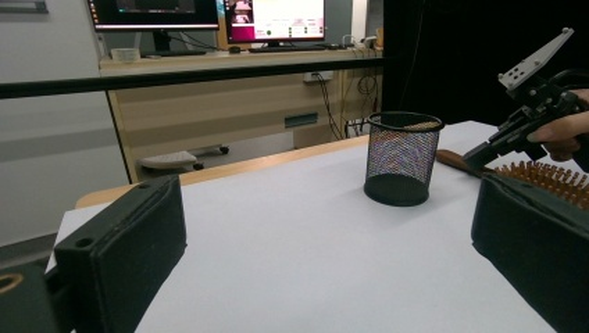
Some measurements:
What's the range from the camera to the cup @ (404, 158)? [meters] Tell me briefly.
About 0.342 metres.

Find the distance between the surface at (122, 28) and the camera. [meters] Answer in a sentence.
It's roughly 1.495 metres from the lens.

